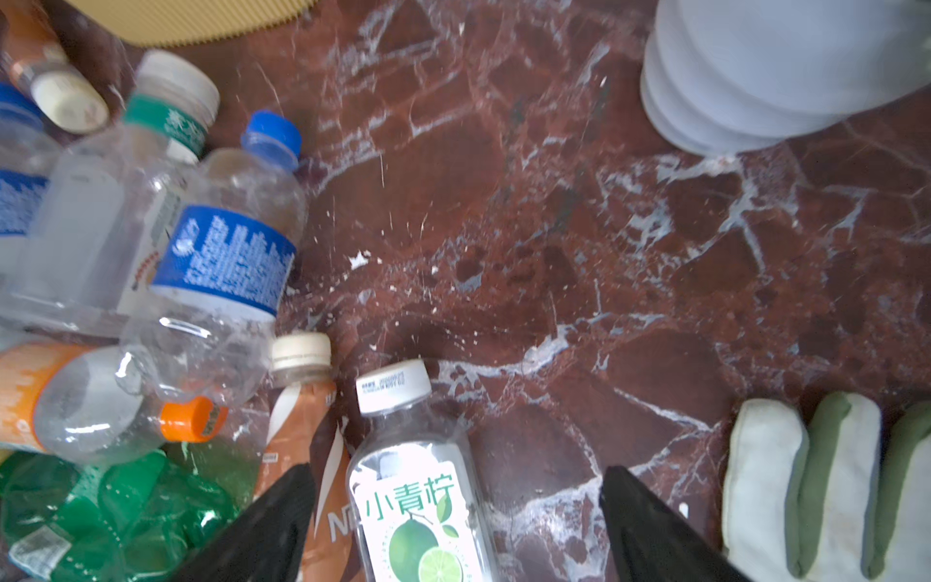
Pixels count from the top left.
Q1. If we want the work glove located at (806, 479) and the lime-label bottle located at (418, 484) less likely to touch, which way should the work glove located at (806, 479) be nudged sideways in the picture, left or right?
A1. Right.

Q2. If a robot used the work glove located at (806, 479)'s position as its estimate of where the lime-label bottle located at (418, 484) is, which way would that estimate be off in the image, right or left?
A2. Right.

